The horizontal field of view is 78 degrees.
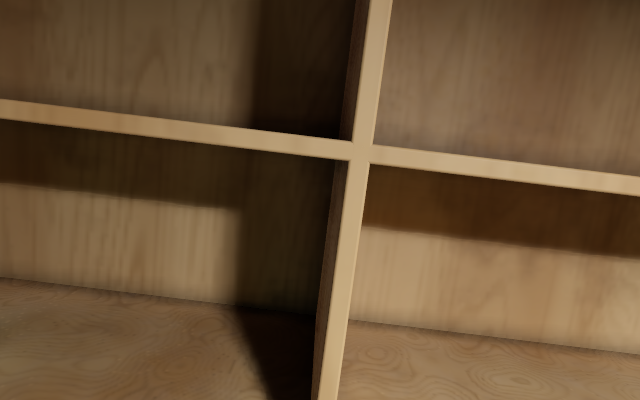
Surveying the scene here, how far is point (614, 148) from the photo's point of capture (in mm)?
742

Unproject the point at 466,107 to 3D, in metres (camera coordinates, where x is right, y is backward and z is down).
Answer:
(0.273, -0.736, -0.172)

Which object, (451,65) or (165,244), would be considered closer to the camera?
(451,65)

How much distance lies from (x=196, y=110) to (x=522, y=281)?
0.717 metres

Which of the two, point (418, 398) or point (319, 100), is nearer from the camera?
point (418, 398)

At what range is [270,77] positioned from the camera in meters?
0.734

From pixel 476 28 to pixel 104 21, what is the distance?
0.678 metres

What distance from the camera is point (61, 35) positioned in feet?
2.391

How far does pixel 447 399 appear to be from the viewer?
0.581 meters

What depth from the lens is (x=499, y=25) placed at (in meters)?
0.713

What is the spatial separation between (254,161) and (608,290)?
0.743 meters

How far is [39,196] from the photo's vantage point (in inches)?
30.52

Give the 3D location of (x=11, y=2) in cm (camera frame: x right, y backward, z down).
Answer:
(-56.3, -72.2, -36.1)

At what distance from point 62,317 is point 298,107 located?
0.553m

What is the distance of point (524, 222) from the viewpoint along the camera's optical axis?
766mm

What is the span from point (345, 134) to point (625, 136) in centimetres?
60.4

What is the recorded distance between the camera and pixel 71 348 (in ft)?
1.948

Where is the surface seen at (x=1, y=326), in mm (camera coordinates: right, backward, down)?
(-507, -629, 201)

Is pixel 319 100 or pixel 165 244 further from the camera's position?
pixel 165 244

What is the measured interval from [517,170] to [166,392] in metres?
0.502

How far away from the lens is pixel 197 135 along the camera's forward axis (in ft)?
1.158
